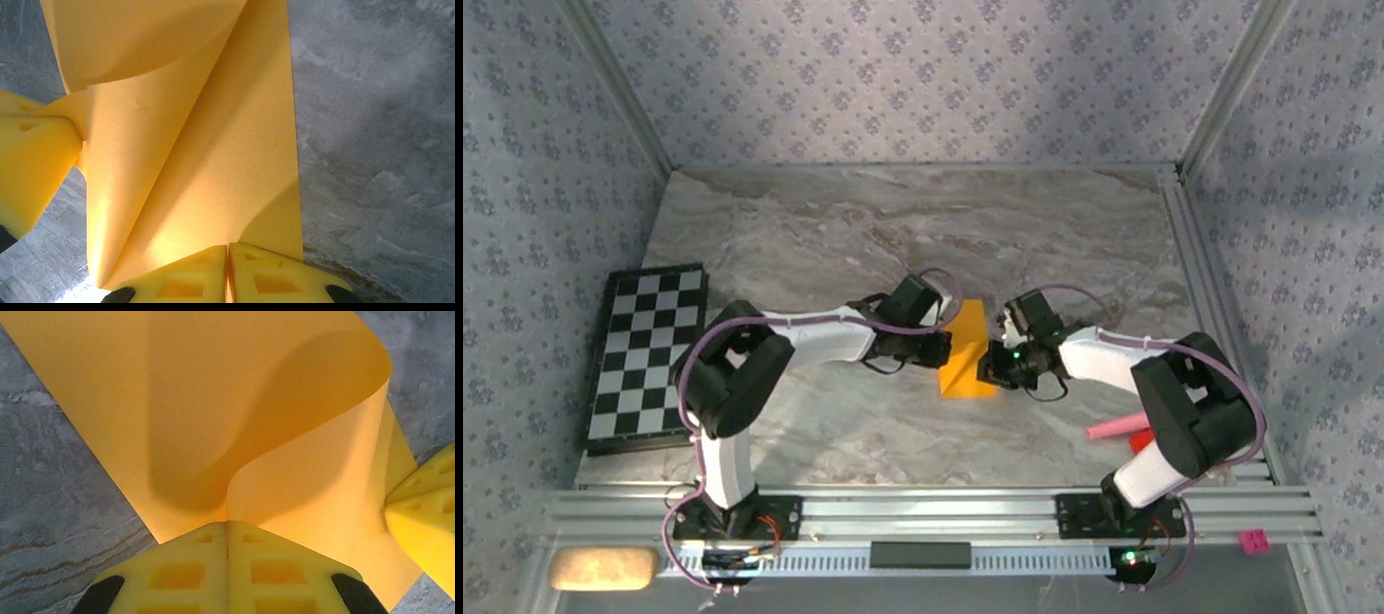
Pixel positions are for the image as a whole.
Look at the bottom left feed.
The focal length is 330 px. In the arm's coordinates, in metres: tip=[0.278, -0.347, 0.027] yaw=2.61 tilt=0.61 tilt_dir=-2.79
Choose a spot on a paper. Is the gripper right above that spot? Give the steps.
Paper: pixel (199, 356)
Where the gripper would land: (212, 530)
Error right in the picture ≈ -0.006 m
Error up in the picture ≈ 0.052 m
Picture right, in the arm's axes = (cos(yaw), sin(yaw)) = (cos(2.61), sin(2.61)) = (-0.862, 0.507)
Picture up, in the arm's axes = (-sin(yaw), cos(yaw)) = (-0.507, -0.862)
Move = error right * picture right + error up * picture up = -0.006 * (-0.862, 0.507) + 0.052 * (-0.507, -0.862) = (-0.021, -0.048) m
Goal = tip + move = (0.278, -0.347) + (-0.021, -0.048) = (0.257, -0.395) m
Length of the move = sqrt((-0.021)^2 + (-0.048)^2) = 0.052 m
Lined up (within 0.02 m)? 0.052 >= 0.02, so no
